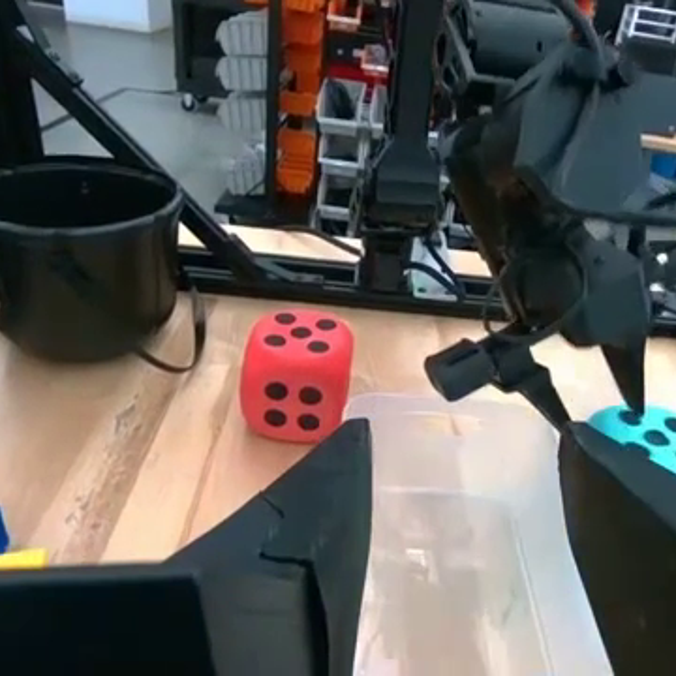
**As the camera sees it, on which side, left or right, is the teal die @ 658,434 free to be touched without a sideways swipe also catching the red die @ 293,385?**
right

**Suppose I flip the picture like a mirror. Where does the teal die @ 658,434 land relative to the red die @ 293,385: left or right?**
left

